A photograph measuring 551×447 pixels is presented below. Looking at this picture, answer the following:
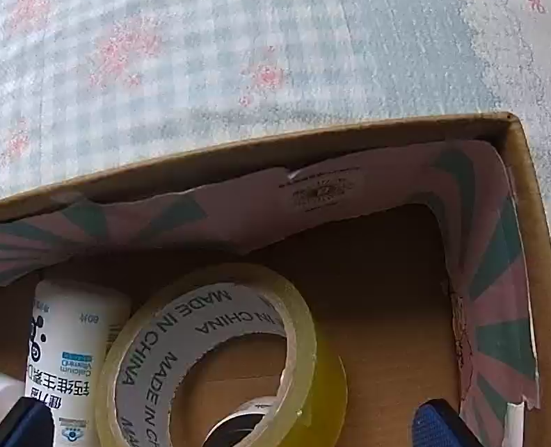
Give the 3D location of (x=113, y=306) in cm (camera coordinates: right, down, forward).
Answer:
(-7.3, 3.6, 17.9)

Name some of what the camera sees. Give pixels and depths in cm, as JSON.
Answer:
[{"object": "box", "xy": [533, 252], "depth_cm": 10.2}]

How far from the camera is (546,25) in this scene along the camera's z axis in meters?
0.199

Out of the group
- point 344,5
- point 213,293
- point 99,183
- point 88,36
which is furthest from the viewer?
point 88,36

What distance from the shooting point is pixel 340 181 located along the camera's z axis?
0.139 meters

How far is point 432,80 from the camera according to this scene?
0.671ft

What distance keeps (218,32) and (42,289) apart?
166 millimetres

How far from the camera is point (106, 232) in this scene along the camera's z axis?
0.521ft

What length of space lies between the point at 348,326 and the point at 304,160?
103 millimetres

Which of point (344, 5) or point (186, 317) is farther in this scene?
point (344, 5)

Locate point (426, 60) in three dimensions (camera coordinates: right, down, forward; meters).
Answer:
(0.081, -0.088, 0.206)

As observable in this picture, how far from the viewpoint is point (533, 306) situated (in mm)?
102

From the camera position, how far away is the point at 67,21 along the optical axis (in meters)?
0.243

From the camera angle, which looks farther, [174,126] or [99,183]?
[174,126]

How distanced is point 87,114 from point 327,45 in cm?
14.1

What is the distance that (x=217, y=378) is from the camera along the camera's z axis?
198mm

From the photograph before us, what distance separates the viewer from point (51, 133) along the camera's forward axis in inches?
9.10

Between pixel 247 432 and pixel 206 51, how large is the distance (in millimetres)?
193
